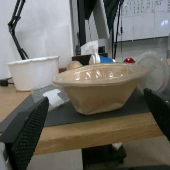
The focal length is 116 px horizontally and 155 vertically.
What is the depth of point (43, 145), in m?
0.183
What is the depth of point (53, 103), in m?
0.292
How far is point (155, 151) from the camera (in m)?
1.162
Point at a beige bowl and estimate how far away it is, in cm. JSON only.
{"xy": [97, 87], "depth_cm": 19.3}
